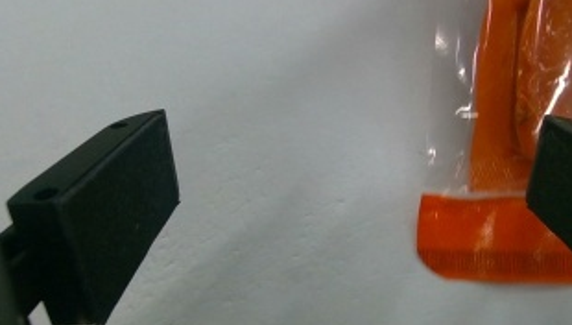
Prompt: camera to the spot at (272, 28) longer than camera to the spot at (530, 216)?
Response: yes

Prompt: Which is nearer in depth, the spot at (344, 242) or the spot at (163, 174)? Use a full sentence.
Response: Of the spot at (163, 174) and the spot at (344, 242), the one nearer the lens is the spot at (163, 174).

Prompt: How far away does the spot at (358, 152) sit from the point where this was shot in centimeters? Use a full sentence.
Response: The image puts the spot at (358, 152) at a depth of 14.1 centimetres.

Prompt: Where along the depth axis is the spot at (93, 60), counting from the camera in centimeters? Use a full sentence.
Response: Seen from the camera, the spot at (93, 60) lies at a depth of 17.5 centimetres.

